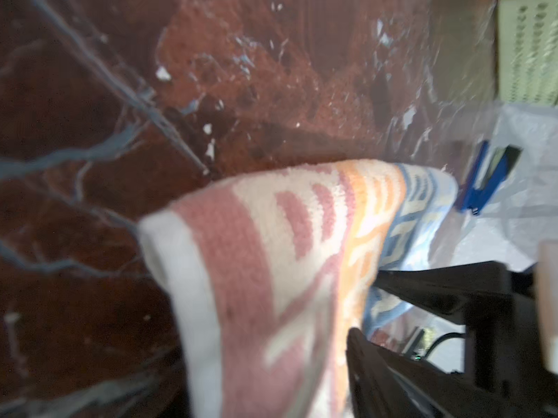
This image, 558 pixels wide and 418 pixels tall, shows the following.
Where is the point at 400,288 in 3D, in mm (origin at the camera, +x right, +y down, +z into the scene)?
(88, 54, 165)

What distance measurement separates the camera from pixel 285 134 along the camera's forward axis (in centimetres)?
8.9

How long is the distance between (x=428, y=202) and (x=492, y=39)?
262 millimetres

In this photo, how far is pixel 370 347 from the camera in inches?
3.02

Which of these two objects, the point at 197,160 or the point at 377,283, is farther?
the point at 377,283

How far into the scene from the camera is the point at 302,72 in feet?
0.283

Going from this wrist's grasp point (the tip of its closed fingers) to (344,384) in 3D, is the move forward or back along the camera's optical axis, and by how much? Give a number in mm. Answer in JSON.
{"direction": "forward", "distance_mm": 47}

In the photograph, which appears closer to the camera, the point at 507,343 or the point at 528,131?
the point at 507,343

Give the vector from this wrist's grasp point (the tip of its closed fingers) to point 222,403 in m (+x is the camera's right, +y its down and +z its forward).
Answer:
(-0.022, 0.005, -0.021)

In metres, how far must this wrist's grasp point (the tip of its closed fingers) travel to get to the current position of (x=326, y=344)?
0.029

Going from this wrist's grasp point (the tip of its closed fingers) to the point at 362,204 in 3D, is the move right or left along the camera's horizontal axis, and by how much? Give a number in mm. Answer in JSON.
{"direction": "right", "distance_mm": 35}

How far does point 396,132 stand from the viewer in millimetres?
155

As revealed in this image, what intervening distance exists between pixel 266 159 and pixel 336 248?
0.150ft

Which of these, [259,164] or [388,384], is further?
[259,164]

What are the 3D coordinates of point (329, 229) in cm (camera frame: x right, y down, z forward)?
(2.0, 0.7, 9.1)

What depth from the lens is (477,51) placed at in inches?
9.49

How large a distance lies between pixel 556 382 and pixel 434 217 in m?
0.126

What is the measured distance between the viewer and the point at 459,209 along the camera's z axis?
46.0 cm

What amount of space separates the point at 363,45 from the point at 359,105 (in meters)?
0.024

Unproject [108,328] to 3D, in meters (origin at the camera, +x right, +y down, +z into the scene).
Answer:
(-0.045, 0.029, 0.065)

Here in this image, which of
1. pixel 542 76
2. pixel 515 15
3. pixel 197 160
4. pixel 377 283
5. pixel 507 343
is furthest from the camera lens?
pixel 542 76

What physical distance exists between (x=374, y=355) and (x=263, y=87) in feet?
0.290

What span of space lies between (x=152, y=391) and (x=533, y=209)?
790 millimetres

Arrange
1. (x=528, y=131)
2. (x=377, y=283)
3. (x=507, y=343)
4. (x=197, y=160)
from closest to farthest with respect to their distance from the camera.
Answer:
(x=197, y=160) < (x=507, y=343) < (x=377, y=283) < (x=528, y=131)

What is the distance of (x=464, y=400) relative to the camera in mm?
107

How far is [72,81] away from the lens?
48 mm

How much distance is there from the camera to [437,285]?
0.141 metres
